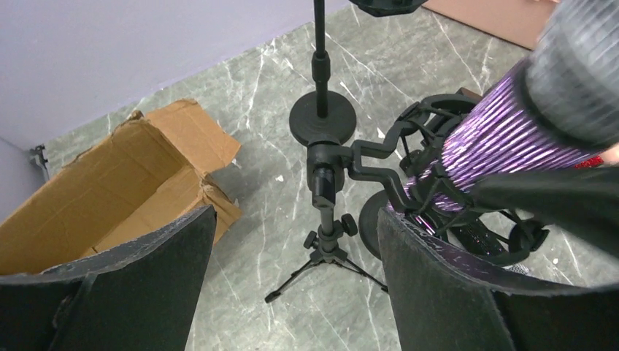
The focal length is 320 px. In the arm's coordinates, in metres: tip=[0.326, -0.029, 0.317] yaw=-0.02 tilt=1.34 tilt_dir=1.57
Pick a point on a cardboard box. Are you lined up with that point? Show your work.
Cardboard box: at (109, 190)
Spot straight below the gripper: (320, 290)
Offset right in the image ≈ -0.278 m
Offset up in the image ≈ 0.114 m
Image right, in the arm's axes = (cos(yaw), sin(yaw)) = (cos(-0.02), sin(-0.02)) = (1.000, -0.020)
Image up, in the arm's axes = (-sin(yaw), cos(yaw)) = (0.020, 1.000)
Move = offset right · image right + offset up · image up = -0.278 · (1.000, -0.020) + 0.114 · (0.020, 1.000) = (-0.276, 0.120) m
New position = tip + move = (0.326, -0.029) + (-0.276, 0.120) = (0.050, 0.091) m
Length of the move = √((-0.276)² + 0.120²) = 0.301 m
Lined up (within 0.02 m)? 0.301 ≥ 0.02, so no
